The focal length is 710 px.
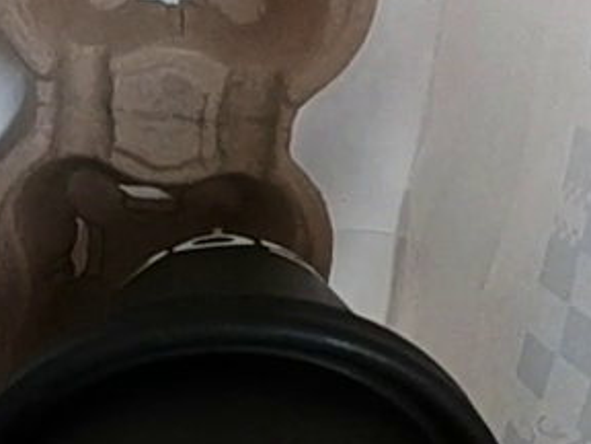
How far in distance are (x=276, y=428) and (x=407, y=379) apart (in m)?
0.020

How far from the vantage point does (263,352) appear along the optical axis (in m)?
0.088

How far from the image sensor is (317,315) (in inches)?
3.50

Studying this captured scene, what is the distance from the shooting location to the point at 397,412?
0.298 feet

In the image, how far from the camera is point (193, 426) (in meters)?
0.079

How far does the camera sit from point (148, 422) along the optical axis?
8.0 cm

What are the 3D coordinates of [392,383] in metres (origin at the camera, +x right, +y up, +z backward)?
(0.013, -0.021, -0.091)

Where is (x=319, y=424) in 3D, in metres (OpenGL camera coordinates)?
(0.003, -0.024, -0.082)

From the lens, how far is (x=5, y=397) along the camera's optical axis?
84 millimetres

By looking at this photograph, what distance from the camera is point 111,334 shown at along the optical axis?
0.281 feet

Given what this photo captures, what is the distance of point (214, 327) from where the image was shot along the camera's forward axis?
0.086 m

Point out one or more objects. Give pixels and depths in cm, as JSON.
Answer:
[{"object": "takeout coffee cup", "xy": [239, 430], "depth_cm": 7.9}]
